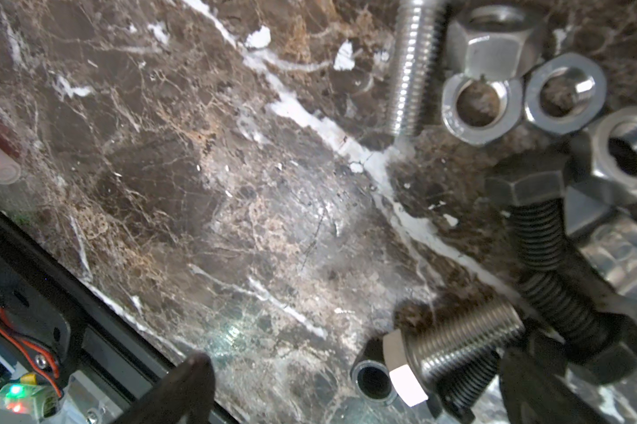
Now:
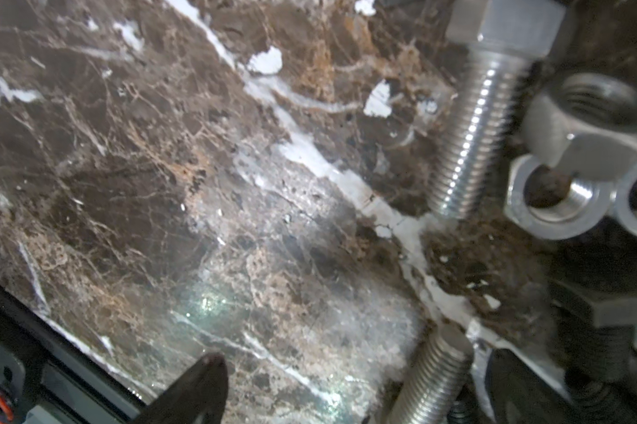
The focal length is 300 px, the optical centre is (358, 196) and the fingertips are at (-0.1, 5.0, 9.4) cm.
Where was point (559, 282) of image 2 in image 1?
[489, 177]
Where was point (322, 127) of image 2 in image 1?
[303, 85]
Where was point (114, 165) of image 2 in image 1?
[146, 139]
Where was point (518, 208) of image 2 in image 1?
[451, 119]
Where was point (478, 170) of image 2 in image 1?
[417, 91]
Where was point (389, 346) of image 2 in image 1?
[369, 274]
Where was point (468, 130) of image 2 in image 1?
[406, 59]
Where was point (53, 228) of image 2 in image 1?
[97, 200]
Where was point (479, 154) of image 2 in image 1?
[417, 77]
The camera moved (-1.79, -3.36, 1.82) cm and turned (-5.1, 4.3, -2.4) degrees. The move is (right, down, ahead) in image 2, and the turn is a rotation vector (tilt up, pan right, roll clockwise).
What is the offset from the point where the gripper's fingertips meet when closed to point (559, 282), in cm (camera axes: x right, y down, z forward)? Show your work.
Same point in image 1: (489, 177)
Lens distortion: small
With the camera's turn undone = (489, 177) rotated by (5.1, -4.3, 2.4) degrees = (465, 156)
Parallax in y = 156 - 282 = -126 px
Pixels from centre = 156 - 196 = -40 px
Depth = (focal length × move down - pixels from centre × move ahead) / parallax = (300 × (-3.36) - (-40) × 1.82) / (-126) = (-1008 - (-72.8)) / (-126) = -935.2 / (-126) = 7.4 cm
Right of the camera = (x - centre x) × depth / focal length = (559 - 358) × 7.4 / 300 = 5.0 cm
Down from the camera = (y - centre y) × depth / focal length = (282 - 196) × 7.4 / 300 = 2.1 cm
From the fingertips = (right, down, depth) - fingertips = (5.0, 2.1, 7.4) - (-0.1, 5.0, 9.4) = (5.1, -2.9, -2.0) cm
If I closed now, would that point be between the fingertips? no
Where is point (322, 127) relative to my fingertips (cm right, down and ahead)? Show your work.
Same point in image 1: (303, 85)
Lens distortion: small
With the camera's turn undone = (303, 85) rotated by (5.1, -4.3, 2.4) degrees = (282, 48)
Parallax in y = 48 - 127 = -79 px
Pixels from centre = 48 - 196 = -148 px
Depth = (focal length × move down - pixels from centre × move ahead) / parallax = (300 × (-3.36) - (-148) × 1.82) / (-79) = (-1008 - (-269.36)) / (-79) = -738.64 / (-79) = 9.3 cm
Right of the camera ≈ -1.1 cm
Down from the camera ≈ -2.0 cm
From the fingertips = (right, down, depth) - fingertips = (-1.1, -2.0, 9.3) - (-0.1, 5.0, 9.4) = (-1.0, -7.0, -0.1) cm
If I closed now, would that point be between the fingertips? no
